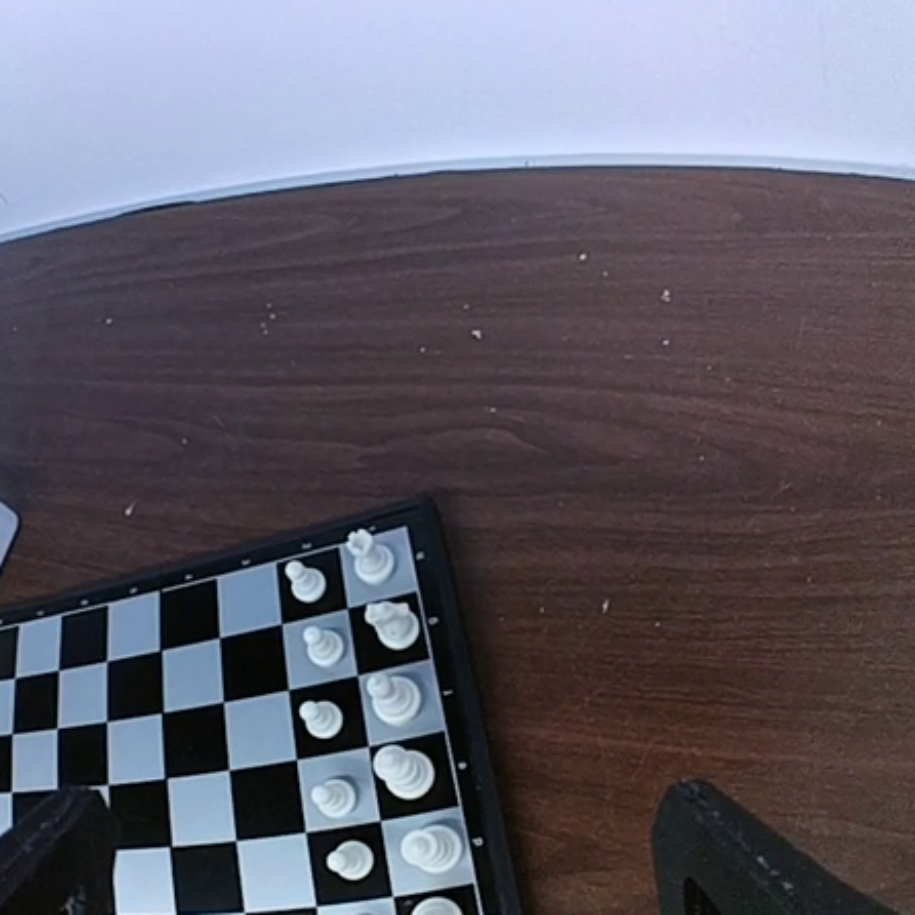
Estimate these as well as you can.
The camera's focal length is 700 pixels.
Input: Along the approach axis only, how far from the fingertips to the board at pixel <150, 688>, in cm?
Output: 17.6
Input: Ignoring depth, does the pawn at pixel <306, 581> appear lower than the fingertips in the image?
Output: no
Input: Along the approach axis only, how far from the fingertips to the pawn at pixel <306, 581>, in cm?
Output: 19.5
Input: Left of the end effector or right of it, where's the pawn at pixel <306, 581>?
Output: left
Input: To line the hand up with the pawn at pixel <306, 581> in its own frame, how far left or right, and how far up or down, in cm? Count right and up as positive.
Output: -3.2, -8.3
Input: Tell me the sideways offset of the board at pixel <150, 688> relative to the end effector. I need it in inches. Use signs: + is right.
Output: -4.2
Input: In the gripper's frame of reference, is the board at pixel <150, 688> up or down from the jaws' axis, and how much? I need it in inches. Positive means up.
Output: -5.3
